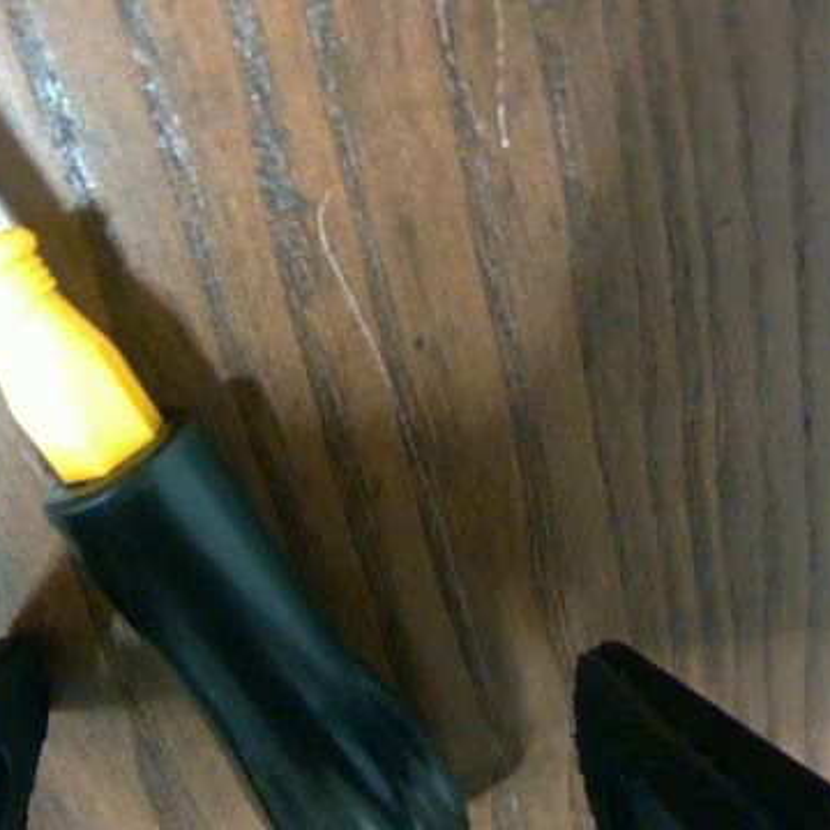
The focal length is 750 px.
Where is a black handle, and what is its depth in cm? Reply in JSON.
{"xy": [180, 554], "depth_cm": 7.3}
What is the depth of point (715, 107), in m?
0.079
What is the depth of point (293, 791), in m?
0.082
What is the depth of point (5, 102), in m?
0.072
